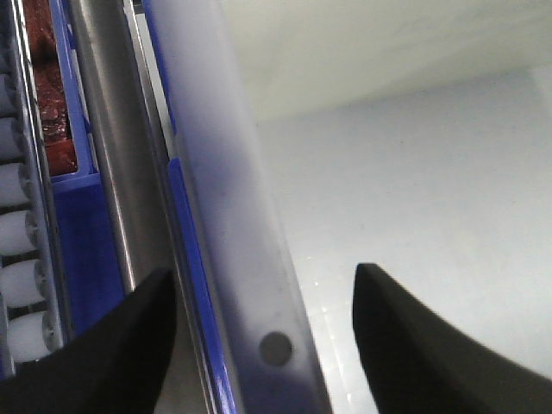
point (375, 357) further than 0.2 m from cam
nope
Is point (500, 116) or is point (349, 75) the farther one from the camera? Use a full sentence.
Between point (349, 75) and point (500, 116), the one that lies farther from the camera is point (500, 116).
the depth at point (34, 120)? Answer in meters. A rough figure will do. Use a full sentence.
The z-distance from the camera to point (34, 120) is 0.34 m.
Would point (155, 315) be farther from the viewpoint than point (477, 110)?
nope
Let me check the distance from point (500, 116) to point (349, 75). Answer in meters. A rough figure will do. Use a full sentence.
The distance of point (500, 116) from point (349, 75) is about 0.15 m.
